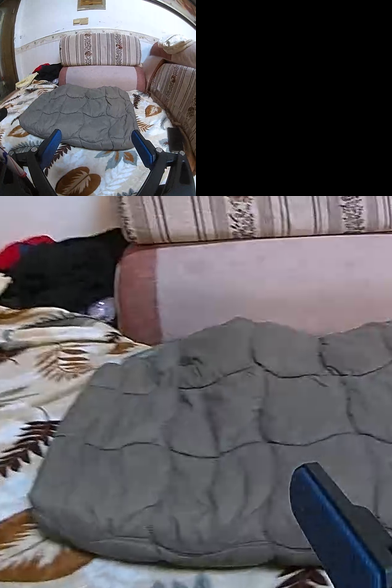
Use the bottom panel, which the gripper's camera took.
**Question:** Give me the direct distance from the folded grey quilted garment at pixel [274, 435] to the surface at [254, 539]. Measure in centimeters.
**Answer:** About 10.2 centimeters.

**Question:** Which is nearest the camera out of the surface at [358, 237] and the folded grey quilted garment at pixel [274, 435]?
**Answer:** The folded grey quilted garment at pixel [274, 435].

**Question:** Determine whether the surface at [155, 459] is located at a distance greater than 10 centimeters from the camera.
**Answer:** Yes.

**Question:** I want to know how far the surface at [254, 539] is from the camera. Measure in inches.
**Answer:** About 11.6 inches.

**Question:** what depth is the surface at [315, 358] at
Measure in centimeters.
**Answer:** About 43.9 centimeters.

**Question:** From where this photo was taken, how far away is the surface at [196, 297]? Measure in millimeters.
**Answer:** About 774 millimeters.

